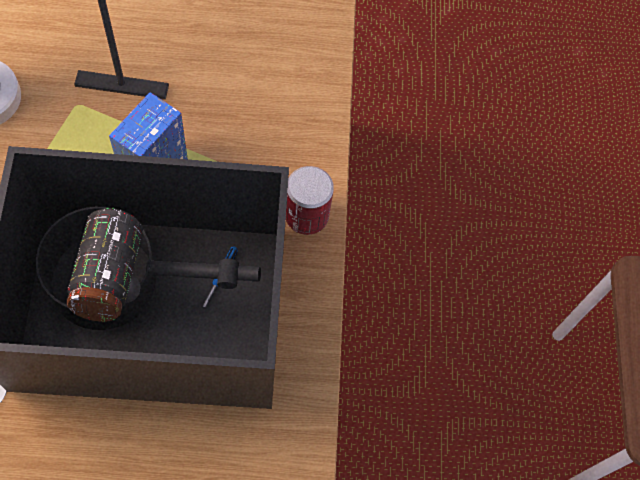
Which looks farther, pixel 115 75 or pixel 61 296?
pixel 115 75

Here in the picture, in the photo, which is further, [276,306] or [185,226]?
[185,226]

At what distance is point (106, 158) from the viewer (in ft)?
4.322

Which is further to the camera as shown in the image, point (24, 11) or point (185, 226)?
point (24, 11)

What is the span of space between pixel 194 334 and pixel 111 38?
49.3 cm

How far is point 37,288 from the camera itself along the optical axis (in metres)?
1.460

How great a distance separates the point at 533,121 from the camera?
261.0 cm

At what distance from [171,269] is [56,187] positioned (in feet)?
0.718

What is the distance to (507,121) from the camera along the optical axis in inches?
102.53

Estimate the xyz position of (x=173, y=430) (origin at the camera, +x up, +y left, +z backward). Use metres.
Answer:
(-0.286, 0.220, -1.388)

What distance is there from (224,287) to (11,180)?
0.338m

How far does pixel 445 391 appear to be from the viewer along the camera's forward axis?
2.277 m

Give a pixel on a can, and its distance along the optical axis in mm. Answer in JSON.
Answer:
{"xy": [309, 200], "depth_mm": 1434}

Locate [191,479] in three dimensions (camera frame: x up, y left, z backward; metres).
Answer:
(-0.352, 0.189, -1.360)

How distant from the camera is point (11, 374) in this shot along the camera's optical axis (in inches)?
51.21

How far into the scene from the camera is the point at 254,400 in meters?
1.366

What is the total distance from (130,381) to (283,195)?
0.339m

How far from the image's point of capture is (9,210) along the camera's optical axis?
4.291 feet
